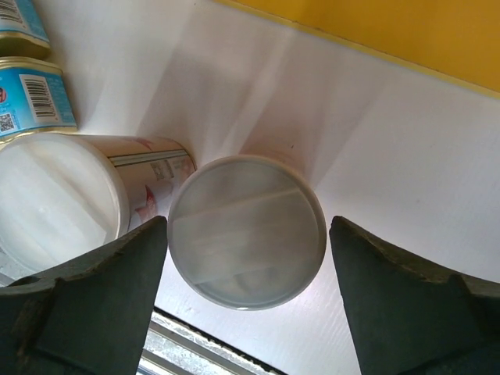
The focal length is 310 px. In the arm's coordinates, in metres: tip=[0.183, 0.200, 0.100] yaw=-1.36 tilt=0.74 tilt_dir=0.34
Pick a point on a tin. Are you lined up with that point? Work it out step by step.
Tin: at (35, 105)
Where the gripper would land if lowered straight down: (248, 221)
Offset right in the picture ≈ -0.152 m
Offset up in the picture ≈ 0.062 m
Picture right, in the arm's axes = (cos(yaw), sin(yaw)) = (cos(-1.36), sin(-1.36)) = (0.209, -0.978)
Picture up, in the arm's axes = (-sin(yaw), cos(yaw)) = (0.978, 0.209)
Move = offset right × picture right + offset up × picture up = -0.152 × (0.209, -0.978) + 0.062 × (0.978, 0.209) = (0.029, 0.162) m
Target = tip + move = (0.183, 0.200) + (0.029, 0.162) = (0.212, 0.362) m
Length of the move = √(0.029² + 0.162²) = 0.165 m
Lined up (within 0.02 m)? 0.165 ≥ 0.02, so no
